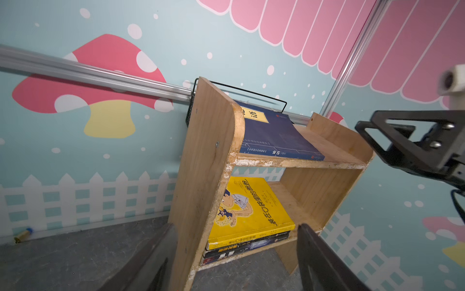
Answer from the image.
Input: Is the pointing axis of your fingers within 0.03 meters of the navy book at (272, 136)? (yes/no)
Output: no
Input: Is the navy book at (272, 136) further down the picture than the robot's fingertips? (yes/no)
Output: no
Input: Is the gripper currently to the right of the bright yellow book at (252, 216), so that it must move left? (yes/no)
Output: no
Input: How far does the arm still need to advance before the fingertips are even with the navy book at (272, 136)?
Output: 17.3 centimeters
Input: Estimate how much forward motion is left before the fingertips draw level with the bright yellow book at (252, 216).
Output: 17.9 centimeters
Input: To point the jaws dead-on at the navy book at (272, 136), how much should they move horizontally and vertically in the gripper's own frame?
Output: right by 6.1 centimeters and down by 2.4 centimeters
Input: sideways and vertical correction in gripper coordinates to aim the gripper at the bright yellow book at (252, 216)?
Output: right by 3.9 centimeters and down by 20.1 centimeters
